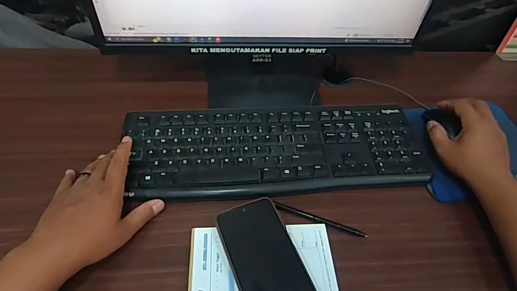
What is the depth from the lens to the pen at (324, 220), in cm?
42.2
